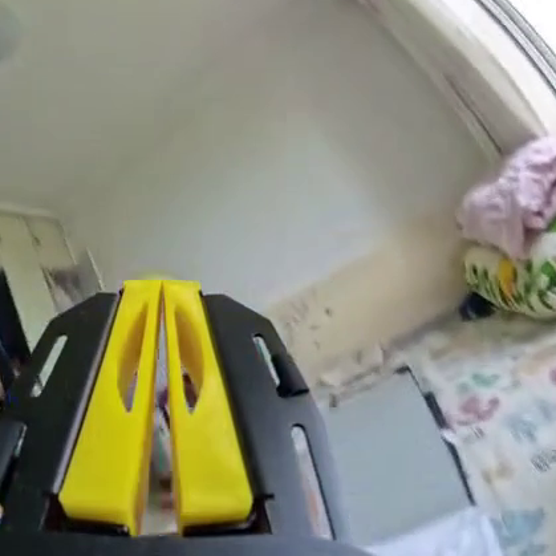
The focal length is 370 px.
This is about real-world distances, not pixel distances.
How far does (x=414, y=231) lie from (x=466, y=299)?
920 mm

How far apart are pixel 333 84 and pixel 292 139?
867mm

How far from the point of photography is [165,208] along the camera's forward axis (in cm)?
468.8

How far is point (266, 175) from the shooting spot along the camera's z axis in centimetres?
440.7

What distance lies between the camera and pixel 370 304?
4.185m

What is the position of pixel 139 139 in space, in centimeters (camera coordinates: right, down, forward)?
(-187.3, -201.3, 490.7)

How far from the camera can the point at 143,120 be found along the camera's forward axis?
4632mm

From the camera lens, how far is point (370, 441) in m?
1.979

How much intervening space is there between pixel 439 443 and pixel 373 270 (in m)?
2.777

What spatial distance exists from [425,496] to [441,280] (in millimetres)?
3181

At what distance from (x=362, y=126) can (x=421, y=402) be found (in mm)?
3125

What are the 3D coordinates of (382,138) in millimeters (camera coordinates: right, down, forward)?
(1245, -1527, 4138)

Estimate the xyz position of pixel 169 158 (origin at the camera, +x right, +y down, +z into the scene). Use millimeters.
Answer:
(-1387, -1620, 4741)

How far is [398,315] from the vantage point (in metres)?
4.113

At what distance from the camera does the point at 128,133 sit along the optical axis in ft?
15.315

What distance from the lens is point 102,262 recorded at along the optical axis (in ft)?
15.709

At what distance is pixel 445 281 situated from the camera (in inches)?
159.35

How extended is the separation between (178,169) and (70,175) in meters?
1.640
